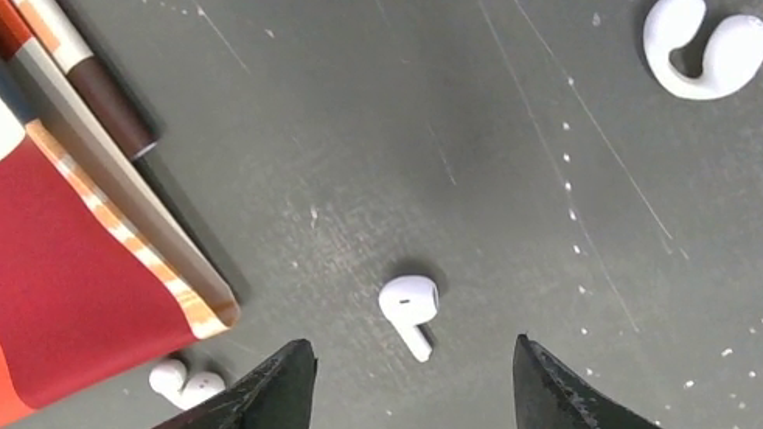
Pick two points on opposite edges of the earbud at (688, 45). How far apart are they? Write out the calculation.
True size: about 2.7 cm
Edge pixels: (645, 28), (755, 72)
Size in pixels = sqrt((755 - 645)^2 + (72 - 28)^2) = 118 px
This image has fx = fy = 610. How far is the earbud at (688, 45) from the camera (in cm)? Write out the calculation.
Distance from the camera = focal length * true size / size in pixels = 610 * 2.7 / 118 = 14.0 cm
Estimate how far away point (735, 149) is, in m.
0.159
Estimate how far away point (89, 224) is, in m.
0.198
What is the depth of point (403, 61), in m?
0.165
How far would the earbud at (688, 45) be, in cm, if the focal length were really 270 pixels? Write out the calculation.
Distance from the camera = focal length * true size / size in pixels = 270 * 2.7 / 118 = 6.2 cm
